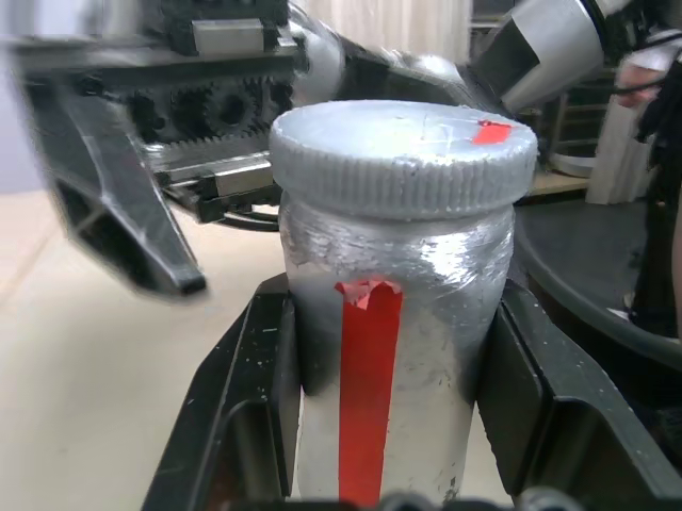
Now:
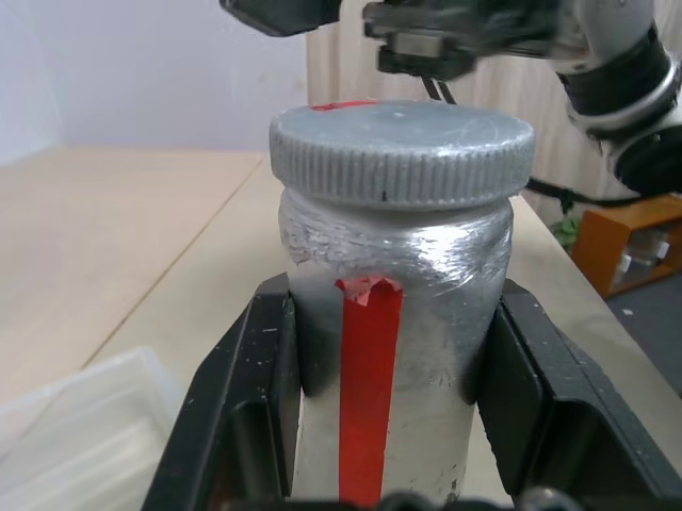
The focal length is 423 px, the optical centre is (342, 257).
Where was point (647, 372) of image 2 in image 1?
hidden
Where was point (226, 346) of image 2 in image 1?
on the gripper
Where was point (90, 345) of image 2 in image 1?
out of view
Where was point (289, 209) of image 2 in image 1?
moved
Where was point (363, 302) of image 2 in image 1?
moved
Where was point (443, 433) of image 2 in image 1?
on the gripper
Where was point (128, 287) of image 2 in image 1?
out of view
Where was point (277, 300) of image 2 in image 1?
on the gripper
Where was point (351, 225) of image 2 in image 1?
moved
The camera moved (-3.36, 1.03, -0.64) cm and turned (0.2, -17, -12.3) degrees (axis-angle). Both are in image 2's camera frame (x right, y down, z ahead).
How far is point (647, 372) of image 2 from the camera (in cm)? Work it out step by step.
In image 1: hidden, so can't triangulate
Estimated depth ≈ 27.7 cm
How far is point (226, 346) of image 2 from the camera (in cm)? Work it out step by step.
In image 1: it moves with the camera, so can't triangulate
Estimated depth ≈ 7.0 cm
